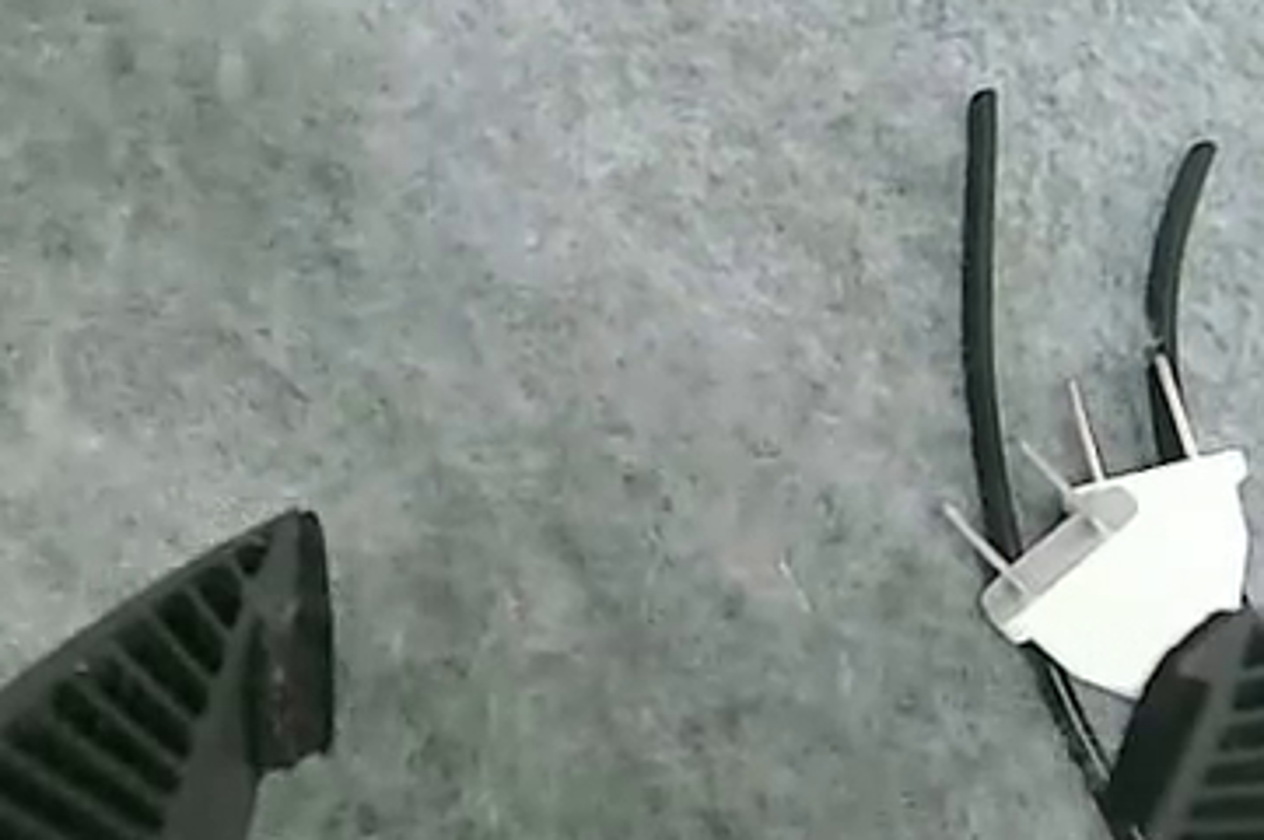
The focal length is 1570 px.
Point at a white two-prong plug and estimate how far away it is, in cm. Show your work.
Pixel: (1143, 565)
Endpoints: (1005, 631), (1201, 456)
Apparent size = sqrt((1201 - 1005)**2 + (631 - 456)**2) = 263 px
Real size ~ 3.6 cm
Distance = focal length * real size / apparent size = 1570 * 3.6 / 263 = 21.5 cm
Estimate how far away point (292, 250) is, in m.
0.19
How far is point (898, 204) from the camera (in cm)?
22.6
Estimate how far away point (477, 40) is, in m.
0.21
